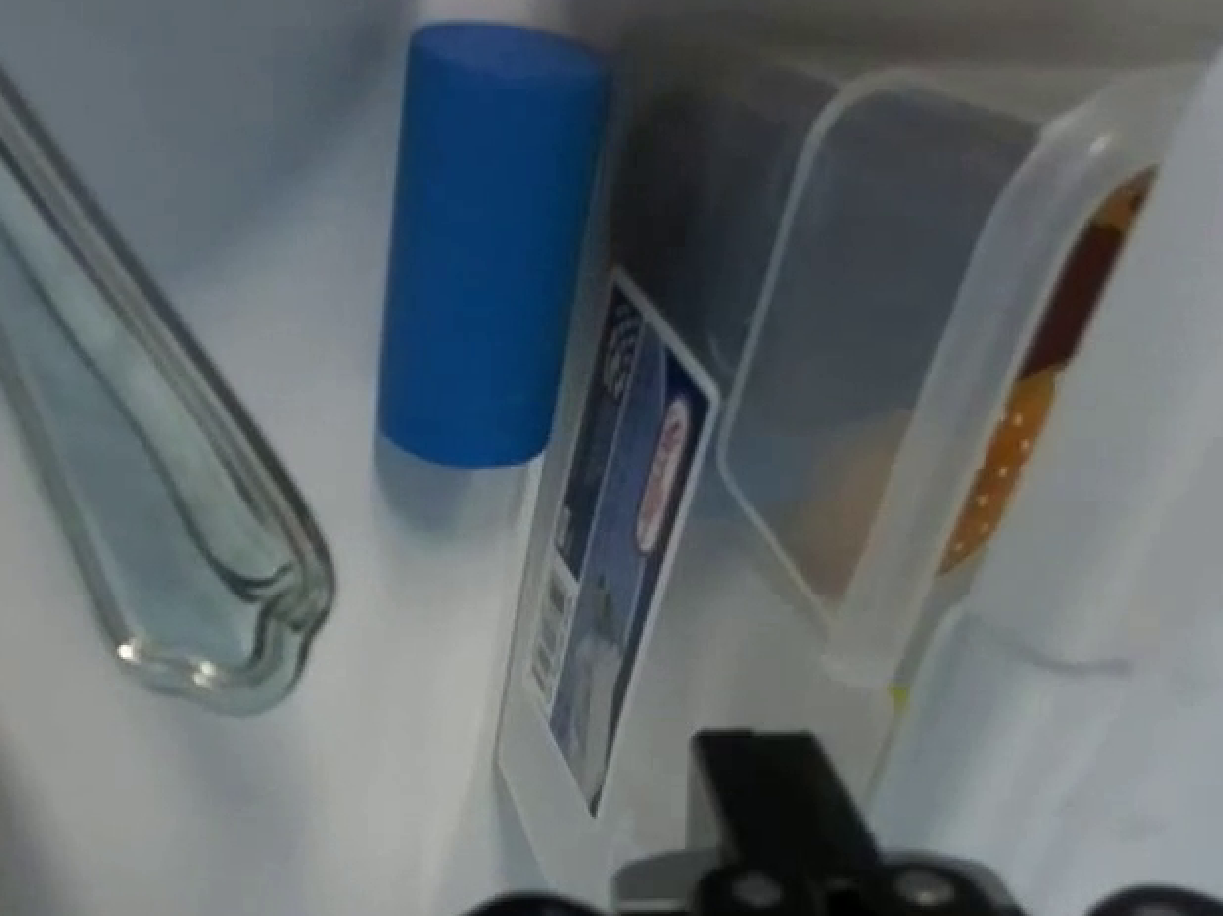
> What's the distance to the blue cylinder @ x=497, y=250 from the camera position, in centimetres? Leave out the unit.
22.0
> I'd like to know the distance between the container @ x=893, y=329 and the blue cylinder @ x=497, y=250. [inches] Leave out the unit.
2.9
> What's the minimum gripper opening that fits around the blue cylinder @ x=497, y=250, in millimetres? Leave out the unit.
30
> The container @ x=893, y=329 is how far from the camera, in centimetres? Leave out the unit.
16.7
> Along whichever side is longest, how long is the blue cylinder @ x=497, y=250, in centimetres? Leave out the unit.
6.9
